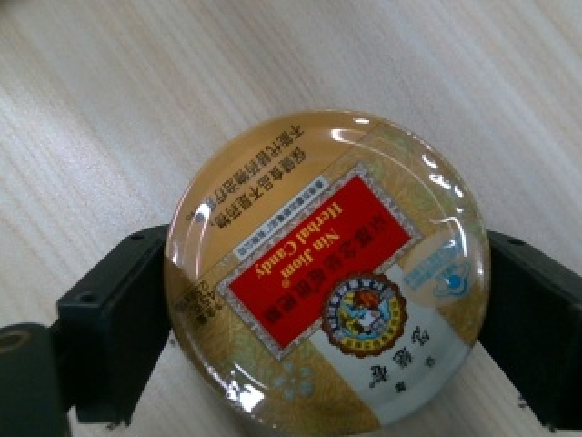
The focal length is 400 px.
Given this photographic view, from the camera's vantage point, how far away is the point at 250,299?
0.084m

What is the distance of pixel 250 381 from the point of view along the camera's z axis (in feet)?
0.278

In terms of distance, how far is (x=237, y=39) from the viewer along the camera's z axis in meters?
0.107

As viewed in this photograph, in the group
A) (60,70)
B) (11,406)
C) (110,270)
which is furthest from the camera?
(60,70)

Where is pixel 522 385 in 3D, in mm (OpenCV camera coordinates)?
(45, 32, 77)

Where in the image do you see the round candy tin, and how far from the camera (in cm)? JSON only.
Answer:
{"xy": [328, 274], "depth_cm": 8.5}

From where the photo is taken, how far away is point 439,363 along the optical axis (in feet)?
0.282

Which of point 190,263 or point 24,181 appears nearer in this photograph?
point 190,263

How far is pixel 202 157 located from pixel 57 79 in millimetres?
45

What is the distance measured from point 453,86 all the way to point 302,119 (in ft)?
0.167

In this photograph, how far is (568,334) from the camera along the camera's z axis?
0.216 feet

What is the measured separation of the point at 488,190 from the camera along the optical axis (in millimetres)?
110

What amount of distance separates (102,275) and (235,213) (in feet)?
0.093

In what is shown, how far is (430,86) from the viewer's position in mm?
109

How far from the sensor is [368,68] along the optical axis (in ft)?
0.355

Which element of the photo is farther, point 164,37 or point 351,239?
point 164,37

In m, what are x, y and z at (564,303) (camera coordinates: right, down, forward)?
(0.046, 0.014, 0.067)
